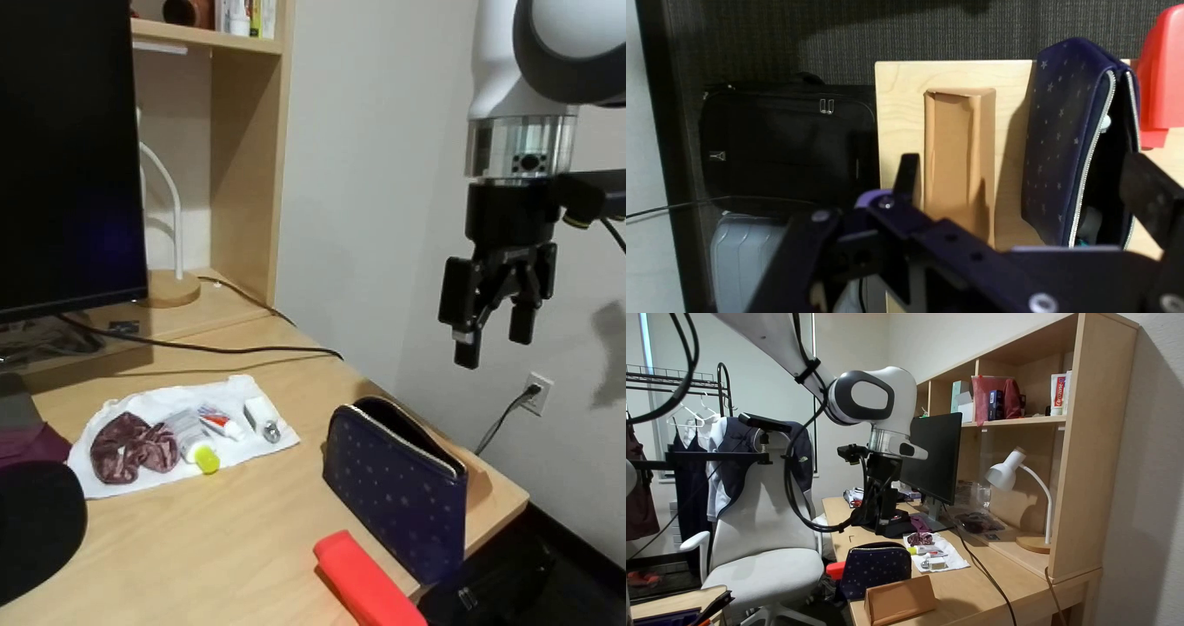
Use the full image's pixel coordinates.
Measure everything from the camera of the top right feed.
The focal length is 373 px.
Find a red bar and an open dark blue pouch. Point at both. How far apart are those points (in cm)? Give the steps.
Red bar: at (1180, 74), depth ≈ 31.9 cm
Open dark blue pouch: at (1058, 151), depth ≈ 27.4 cm
Offset across the image ≈ 13.2 cm
Depth offset = 31.9 − 27.4 = 4.5 cm
Total distance = √(offset across the image² + depth offset²) = √(13.2² + 4.5²) = 13.9 cm
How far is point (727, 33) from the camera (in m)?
1.09
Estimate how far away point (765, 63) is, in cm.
110.9
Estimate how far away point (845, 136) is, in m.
0.90
